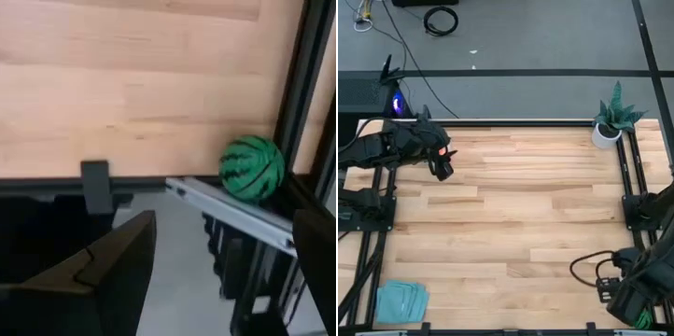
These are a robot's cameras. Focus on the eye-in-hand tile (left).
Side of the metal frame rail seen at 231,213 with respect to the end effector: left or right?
right
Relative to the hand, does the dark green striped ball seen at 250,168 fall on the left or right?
right
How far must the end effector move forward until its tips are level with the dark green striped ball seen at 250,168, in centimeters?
15.2
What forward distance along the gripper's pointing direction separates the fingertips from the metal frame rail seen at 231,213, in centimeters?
15.3
